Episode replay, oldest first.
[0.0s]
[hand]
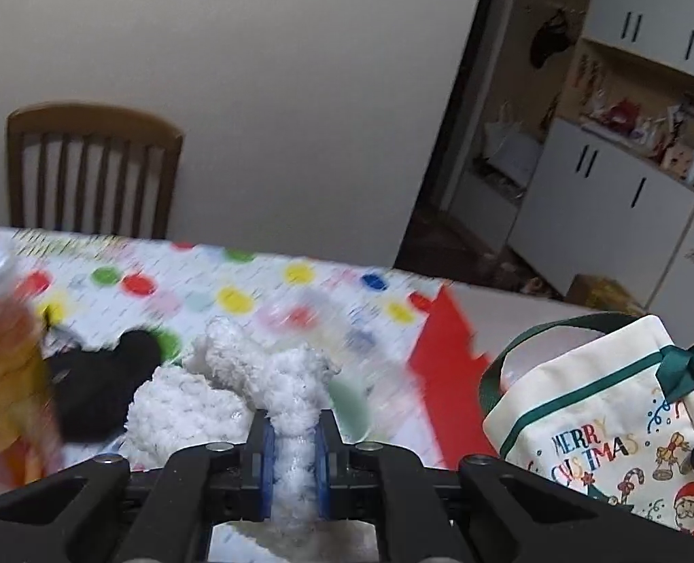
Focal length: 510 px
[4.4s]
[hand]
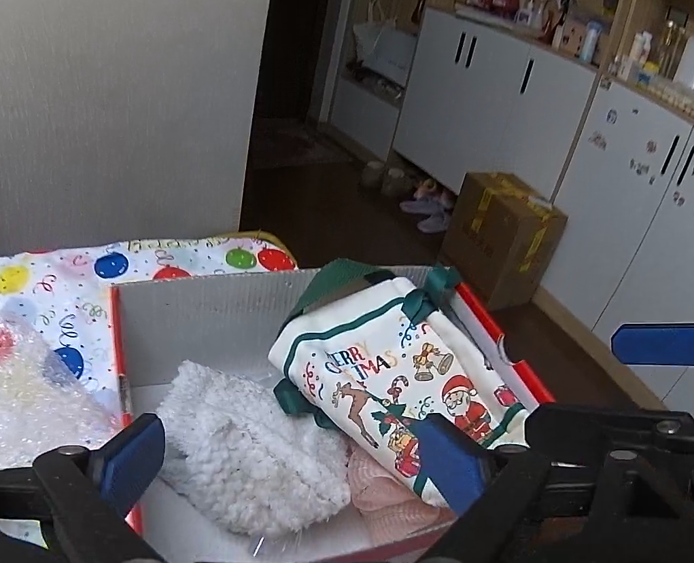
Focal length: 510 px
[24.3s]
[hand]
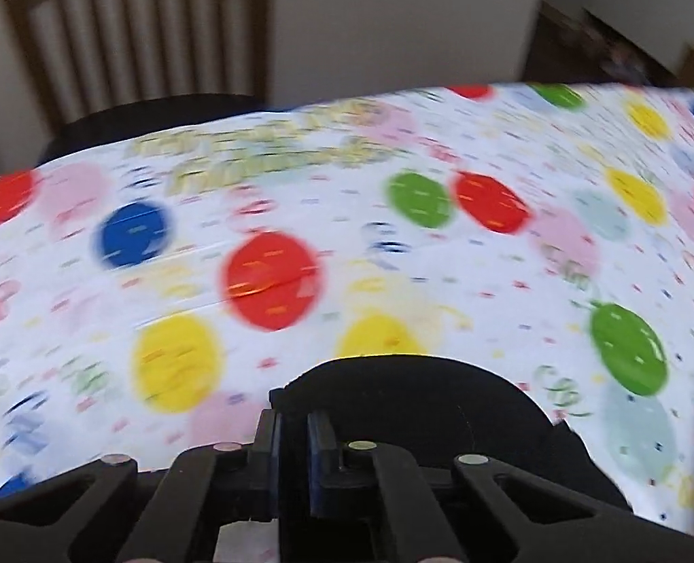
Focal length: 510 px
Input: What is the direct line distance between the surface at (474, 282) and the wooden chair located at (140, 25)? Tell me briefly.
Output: Somewhere around 81cm.
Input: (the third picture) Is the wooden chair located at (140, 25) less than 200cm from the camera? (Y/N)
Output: Y
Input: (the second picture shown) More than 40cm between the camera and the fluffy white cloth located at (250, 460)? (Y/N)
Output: N
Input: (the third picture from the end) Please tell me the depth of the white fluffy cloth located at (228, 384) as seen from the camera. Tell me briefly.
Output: That's 16cm.
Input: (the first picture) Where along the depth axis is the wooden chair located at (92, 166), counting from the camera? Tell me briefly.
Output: Roughly 114cm from the viewpoint.
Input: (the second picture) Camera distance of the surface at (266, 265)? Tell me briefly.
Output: That's 57cm.
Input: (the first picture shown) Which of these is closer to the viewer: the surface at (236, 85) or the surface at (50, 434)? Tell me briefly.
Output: Should be the surface at (50, 434).
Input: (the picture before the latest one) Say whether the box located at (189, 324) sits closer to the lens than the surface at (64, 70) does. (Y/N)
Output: Y
